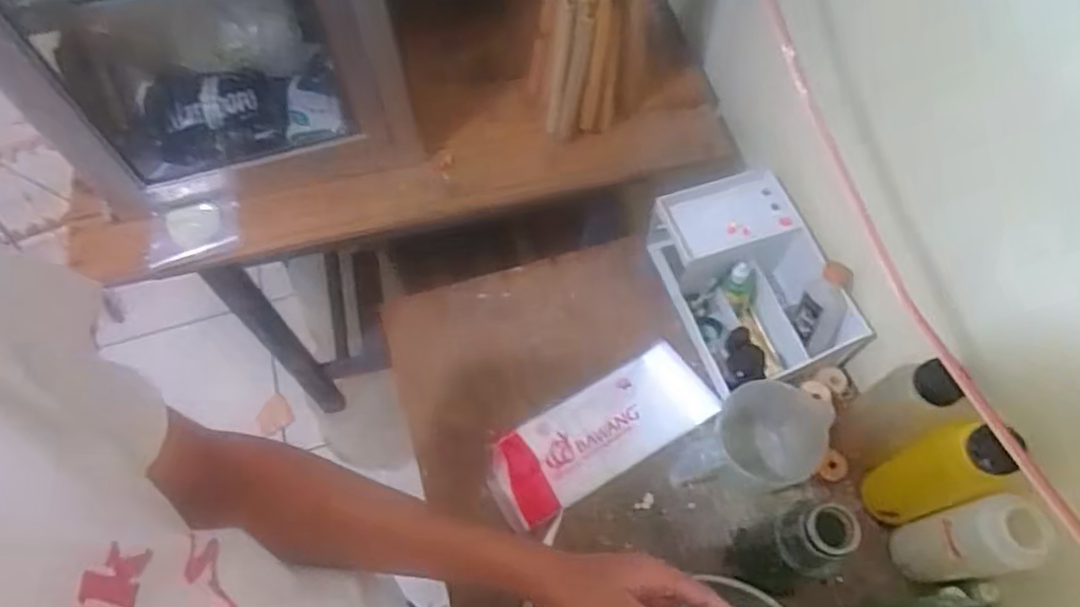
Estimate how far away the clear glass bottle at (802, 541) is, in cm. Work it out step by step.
Edge pixels: (739, 577), (859, 521)
True span ≈ 11.9 cm
Apparent span = √((859 − 739)² + (577 − 521)²) = 132 px
Focal length ≈ 690 px
Depth = focal length × true span / apparent span = 690 × 11.9 / 132 = 62.2 cm
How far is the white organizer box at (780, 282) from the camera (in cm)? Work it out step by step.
Edge pixels: (706, 183), (800, 378)
True span ≈ 25.0 cm
Apparent span = √((800 − 706)² + (378 − 183)²) = 216 px
Depth = focal length × true span / apparent span = 690 × 25.0 / 216 = 79.9 cm
